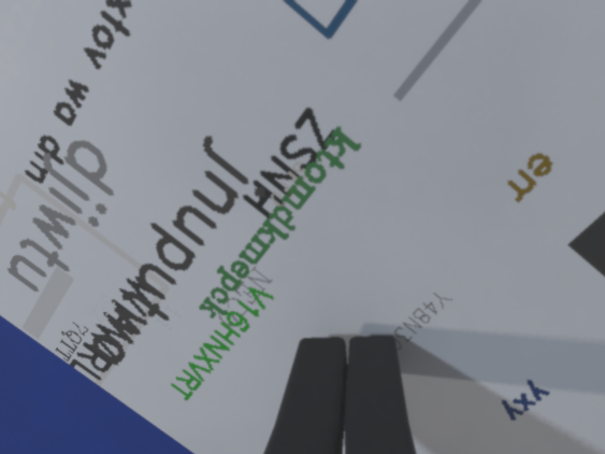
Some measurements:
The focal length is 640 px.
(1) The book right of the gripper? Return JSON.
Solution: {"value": true}
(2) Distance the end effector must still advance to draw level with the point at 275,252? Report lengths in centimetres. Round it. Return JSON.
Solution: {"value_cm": 1}
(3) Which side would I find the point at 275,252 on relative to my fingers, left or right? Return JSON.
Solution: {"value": "left"}
